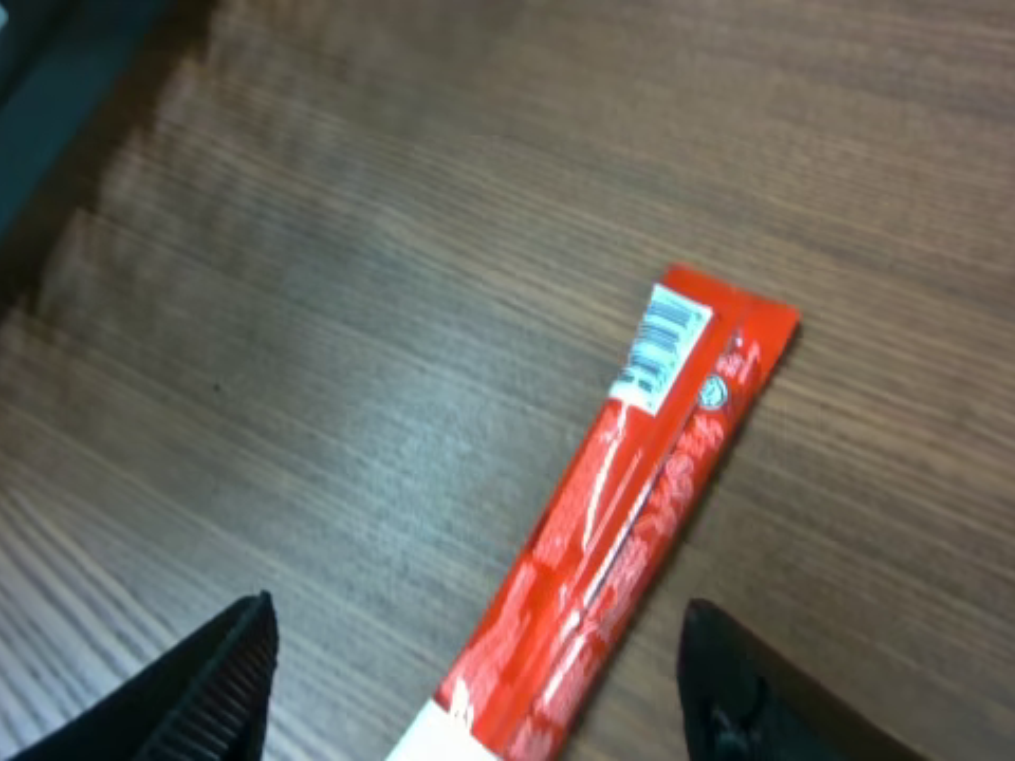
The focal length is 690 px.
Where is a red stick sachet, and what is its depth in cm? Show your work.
Location: (715, 335)
Opposite edges: (548, 509), (657, 571)
Span in pixels = √((657 − 548)² + (571 − 509)²) = 125 px
Actual span ≈ 2.8 cm
Distance = focal length × actual span / span in pixels = 690 × 2.8 / 125 = 15.5 cm
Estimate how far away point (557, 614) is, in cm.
15.4
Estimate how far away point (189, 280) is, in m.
0.223
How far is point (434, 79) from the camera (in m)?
0.228
